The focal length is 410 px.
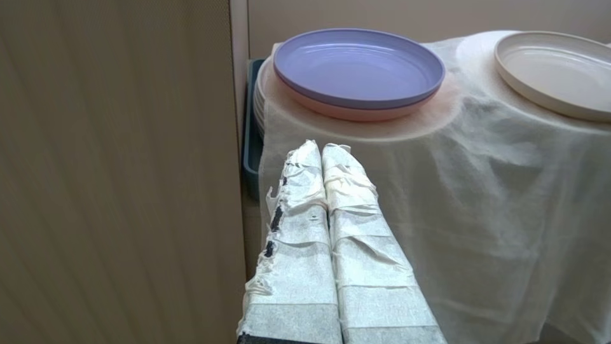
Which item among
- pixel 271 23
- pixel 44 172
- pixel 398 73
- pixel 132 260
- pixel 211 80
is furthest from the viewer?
pixel 271 23

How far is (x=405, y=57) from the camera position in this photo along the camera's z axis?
53.0 centimetres

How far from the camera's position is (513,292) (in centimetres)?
47.6

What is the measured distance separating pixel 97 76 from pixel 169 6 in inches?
3.16

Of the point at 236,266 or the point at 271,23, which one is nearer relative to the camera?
the point at 236,266

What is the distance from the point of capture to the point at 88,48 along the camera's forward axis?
0.286m

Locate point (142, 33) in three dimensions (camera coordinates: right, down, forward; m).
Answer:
(-0.113, -0.096, 0.283)

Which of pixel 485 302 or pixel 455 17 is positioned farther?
pixel 455 17

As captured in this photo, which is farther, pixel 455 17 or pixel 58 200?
pixel 455 17

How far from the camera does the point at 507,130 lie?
0.466 meters

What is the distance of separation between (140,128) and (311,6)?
43.0 cm

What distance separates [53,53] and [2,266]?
0.957 ft

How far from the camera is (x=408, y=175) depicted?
421 mm

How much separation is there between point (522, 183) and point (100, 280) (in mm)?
485

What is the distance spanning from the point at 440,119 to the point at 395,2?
12.26 inches

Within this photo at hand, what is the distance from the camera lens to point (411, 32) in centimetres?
70.6

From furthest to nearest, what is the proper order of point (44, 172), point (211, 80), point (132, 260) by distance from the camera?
point (132, 260), point (44, 172), point (211, 80)

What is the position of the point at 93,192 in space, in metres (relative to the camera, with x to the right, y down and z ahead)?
(-0.198, 0.020, 0.375)

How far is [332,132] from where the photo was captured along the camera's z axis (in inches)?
16.36

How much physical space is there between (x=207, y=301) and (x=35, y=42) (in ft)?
1.143

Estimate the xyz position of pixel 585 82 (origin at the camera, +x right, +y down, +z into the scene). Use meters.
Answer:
(0.347, -0.111, 0.530)

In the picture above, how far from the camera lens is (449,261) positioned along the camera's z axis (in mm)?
454

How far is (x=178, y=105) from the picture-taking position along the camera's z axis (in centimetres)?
32.3
